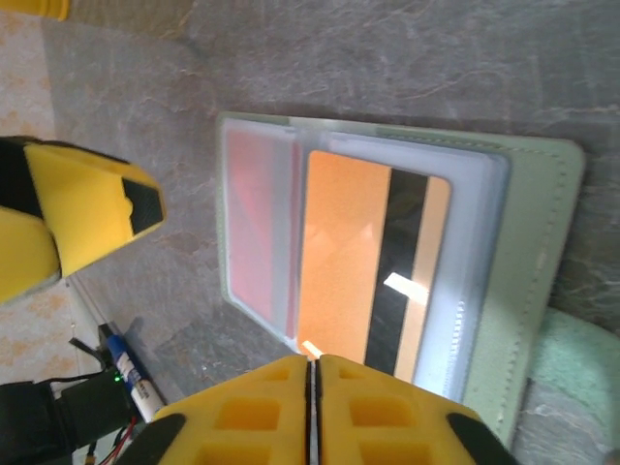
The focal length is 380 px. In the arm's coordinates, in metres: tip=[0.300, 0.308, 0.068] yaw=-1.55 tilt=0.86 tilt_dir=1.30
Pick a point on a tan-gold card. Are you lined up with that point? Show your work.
Tan-gold card: pixel (373, 263)
Going straight down, the gripper lands at: (415, 318)
Offset right in the picture ≈ -0.019 m
Offset up in the picture ≈ 0.013 m
Picture right, in the arm's axes = (cos(yaw), sin(yaw)) = (cos(-1.55), sin(-1.55)) = (0.021, -1.000)
Picture up, in the arm's axes = (-sin(yaw), cos(yaw)) = (1.000, 0.021)
Move = offset right × picture right + offset up × picture up = -0.019 × (0.021, -1.000) + 0.013 × (1.000, 0.021) = (0.013, 0.019) m
New position = tip + move = (0.300, 0.308) + (0.013, 0.019) = (0.313, 0.327) m
Distance to move = √(0.013² + 0.019²) = 0.023 m
Lined up (within 0.02 m)? 0.023 ≥ 0.02, so no
